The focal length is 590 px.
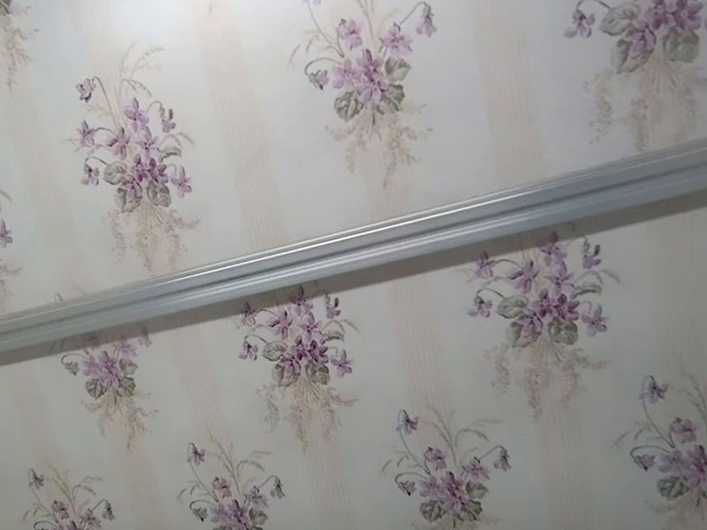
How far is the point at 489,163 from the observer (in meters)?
0.547

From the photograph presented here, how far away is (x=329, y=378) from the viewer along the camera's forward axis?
60.4 cm

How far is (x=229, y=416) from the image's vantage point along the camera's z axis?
61.9cm

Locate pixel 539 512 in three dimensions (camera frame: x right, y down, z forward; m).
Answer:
(0.180, 0.233, 0.619)

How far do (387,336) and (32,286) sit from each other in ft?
1.260

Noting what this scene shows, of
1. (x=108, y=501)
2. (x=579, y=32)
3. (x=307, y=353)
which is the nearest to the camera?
(x=579, y=32)

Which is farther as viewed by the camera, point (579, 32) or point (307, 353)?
point (307, 353)

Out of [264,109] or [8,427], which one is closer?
[264,109]

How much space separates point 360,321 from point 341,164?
0.473ft

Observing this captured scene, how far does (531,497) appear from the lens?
2.024 feet

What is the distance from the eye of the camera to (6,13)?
1.756ft

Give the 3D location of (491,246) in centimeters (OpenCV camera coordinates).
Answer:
(11.8, -1.3, 56.5)

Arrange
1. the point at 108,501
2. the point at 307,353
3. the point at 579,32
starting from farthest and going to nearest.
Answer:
the point at 108,501 → the point at 307,353 → the point at 579,32

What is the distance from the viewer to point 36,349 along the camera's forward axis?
617 millimetres

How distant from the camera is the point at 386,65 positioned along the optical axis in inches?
21.05

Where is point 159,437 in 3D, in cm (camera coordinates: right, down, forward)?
(-22.0, 18.2, 62.8)

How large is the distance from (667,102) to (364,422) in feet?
1.205

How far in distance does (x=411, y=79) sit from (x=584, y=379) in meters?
0.302

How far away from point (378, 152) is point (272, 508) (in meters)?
0.374

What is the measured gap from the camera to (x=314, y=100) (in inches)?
21.43

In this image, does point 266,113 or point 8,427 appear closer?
point 266,113

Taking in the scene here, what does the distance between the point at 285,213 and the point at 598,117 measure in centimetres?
27.3

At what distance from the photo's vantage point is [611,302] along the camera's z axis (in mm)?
568
